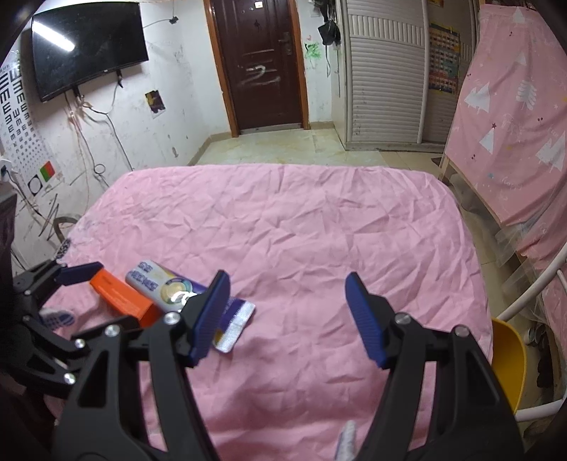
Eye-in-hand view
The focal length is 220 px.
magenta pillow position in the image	no magenta pillow visible
closer to viewer the point at x=121, y=170 vs the point at x=255, y=100	the point at x=121, y=170
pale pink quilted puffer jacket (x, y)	no pale pink quilted puffer jacket in view
the point at x=365, y=148 / the point at x=206, y=100 distance	1771 mm
